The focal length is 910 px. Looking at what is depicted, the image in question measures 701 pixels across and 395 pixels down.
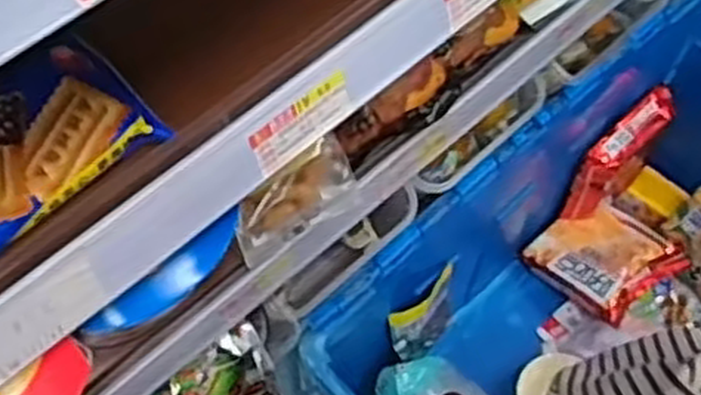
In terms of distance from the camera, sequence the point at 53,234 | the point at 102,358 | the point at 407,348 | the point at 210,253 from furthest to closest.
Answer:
the point at 407,348 > the point at 102,358 > the point at 210,253 > the point at 53,234

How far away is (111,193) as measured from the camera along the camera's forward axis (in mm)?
415

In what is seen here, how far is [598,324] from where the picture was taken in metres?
1.00

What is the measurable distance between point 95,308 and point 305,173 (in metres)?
0.19

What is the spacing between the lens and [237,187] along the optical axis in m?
0.46

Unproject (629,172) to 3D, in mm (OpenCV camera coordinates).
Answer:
(332, -30, 1097)

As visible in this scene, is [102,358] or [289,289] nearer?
[102,358]

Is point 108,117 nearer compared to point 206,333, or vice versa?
point 108,117

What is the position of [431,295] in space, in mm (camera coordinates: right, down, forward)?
(78, 95, 883)

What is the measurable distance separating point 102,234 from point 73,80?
2.84 inches

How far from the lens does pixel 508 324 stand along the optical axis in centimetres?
106.4

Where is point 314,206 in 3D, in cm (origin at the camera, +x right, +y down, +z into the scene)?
(-2.4, 0.6, 58.8)

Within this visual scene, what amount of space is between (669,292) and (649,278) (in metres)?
0.05

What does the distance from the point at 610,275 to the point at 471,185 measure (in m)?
0.30

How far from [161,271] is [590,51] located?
609mm

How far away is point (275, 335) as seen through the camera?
706 mm

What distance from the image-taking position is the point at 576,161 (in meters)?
0.99

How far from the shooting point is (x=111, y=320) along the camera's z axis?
451mm

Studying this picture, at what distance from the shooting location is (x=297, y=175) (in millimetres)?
580

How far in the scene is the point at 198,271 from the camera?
0.47 metres

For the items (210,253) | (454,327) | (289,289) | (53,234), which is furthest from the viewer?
(454,327)

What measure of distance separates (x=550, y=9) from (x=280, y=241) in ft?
0.93

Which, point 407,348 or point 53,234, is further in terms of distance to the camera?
point 407,348
